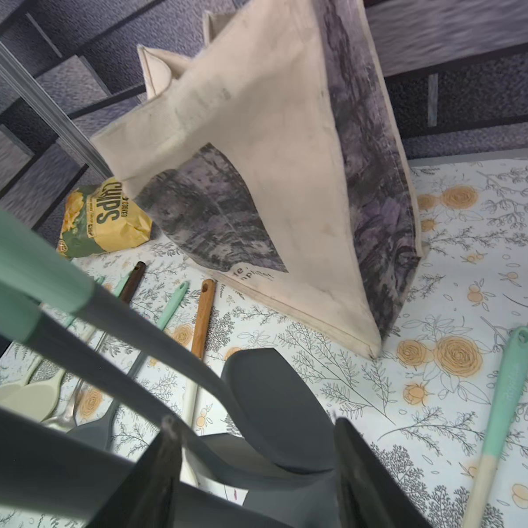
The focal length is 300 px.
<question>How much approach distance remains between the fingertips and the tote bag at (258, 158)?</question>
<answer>Only counting the approach direction, the tote bag at (258, 158) is forward of the fingertip plane by 0.19 m.</answer>
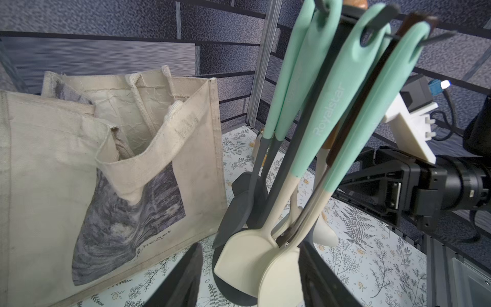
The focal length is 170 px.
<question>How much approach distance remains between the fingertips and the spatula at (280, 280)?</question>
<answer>Only counting the approach direction, the spatula at (280, 280) is forward of the fingertip plane by 0.06 m.</answer>
